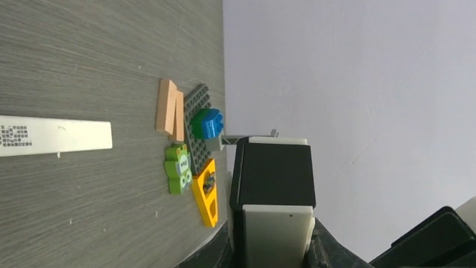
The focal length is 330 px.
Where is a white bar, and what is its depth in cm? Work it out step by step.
Position in the image: (33, 135)
Opposite edges: (37, 118), (37, 153)
Size in the image = 153 - 118 = 35 px
Physical size ~ 2.8 cm
Depth = focal length * physical size / size in the image = 330 * 2.8 / 35 = 26.4 cm
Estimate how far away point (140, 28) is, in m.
0.404
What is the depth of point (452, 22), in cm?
73.3
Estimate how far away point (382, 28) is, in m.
0.749
